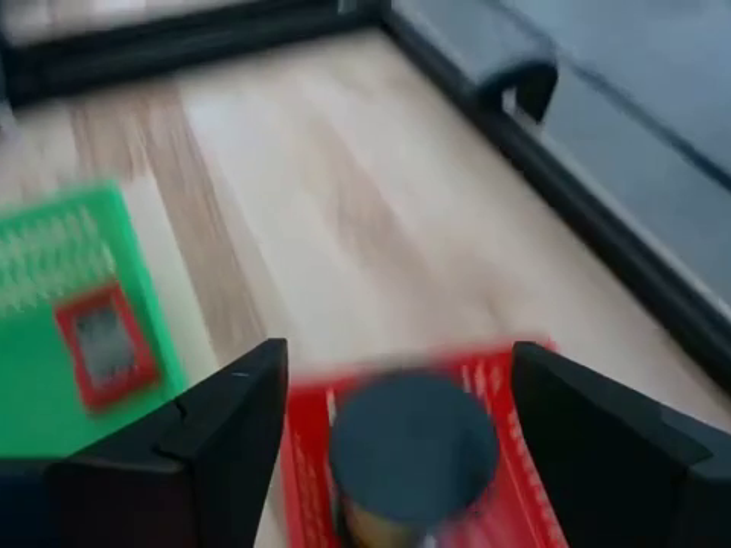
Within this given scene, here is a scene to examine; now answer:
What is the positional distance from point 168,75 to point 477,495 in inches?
15.59

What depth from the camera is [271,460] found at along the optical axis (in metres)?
0.092

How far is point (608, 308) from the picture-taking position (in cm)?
28.0

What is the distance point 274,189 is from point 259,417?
10.20 inches

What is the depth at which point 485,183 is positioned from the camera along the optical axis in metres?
0.337

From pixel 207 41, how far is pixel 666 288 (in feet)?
1.235

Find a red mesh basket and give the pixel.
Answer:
(506, 411)

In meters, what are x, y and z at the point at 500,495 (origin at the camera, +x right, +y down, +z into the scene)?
(0.059, 0.098, 0.219)

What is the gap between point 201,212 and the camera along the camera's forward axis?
12.27 inches

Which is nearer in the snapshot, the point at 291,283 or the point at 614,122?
the point at 291,283

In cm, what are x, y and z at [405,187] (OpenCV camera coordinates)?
(2.7, -5.7, 33.1)

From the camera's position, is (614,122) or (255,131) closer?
(255,131)

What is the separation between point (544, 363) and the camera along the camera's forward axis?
92 mm

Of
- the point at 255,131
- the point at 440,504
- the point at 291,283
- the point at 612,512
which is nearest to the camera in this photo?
the point at 612,512

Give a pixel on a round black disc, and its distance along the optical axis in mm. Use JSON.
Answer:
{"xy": [410, 442], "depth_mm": 132}

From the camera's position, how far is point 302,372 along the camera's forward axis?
250 mm

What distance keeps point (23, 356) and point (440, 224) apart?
24.4cm

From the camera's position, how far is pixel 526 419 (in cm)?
9.8

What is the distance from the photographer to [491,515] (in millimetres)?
214
